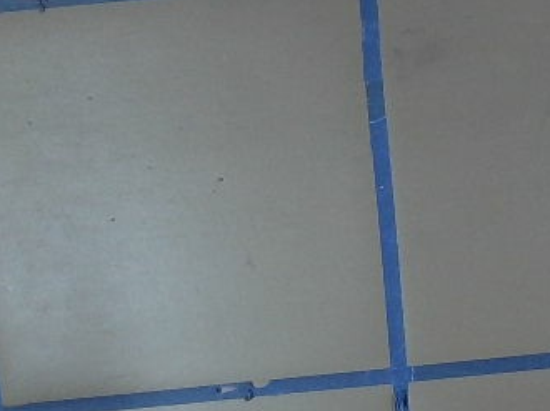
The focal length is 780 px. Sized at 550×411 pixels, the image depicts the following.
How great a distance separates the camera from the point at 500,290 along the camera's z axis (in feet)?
1.483

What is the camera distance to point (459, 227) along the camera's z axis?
44.8 cm

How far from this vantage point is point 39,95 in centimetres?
45.8

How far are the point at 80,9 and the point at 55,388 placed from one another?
0.738 feet

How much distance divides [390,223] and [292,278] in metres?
0.067

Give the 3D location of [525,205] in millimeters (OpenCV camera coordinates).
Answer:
(147, 0, 442)

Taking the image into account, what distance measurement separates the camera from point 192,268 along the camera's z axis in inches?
18.39

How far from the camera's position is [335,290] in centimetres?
46.2

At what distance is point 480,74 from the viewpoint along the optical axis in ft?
1.416

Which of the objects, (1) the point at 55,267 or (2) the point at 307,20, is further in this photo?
(1) the point at 55,267

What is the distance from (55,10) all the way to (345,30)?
0.161m

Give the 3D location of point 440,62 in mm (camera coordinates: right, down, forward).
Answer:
(94, -82, 433)

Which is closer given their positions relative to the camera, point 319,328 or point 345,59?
point 345,59

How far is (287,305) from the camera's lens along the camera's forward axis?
466mm

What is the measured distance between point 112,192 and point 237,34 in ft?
0.382

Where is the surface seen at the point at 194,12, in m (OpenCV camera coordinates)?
(-0.044, -0.108, 0.442)

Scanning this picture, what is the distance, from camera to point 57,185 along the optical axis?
0.466 meters

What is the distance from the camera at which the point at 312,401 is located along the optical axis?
0.475 metres

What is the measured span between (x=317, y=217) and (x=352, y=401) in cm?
11.7

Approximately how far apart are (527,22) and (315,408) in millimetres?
261
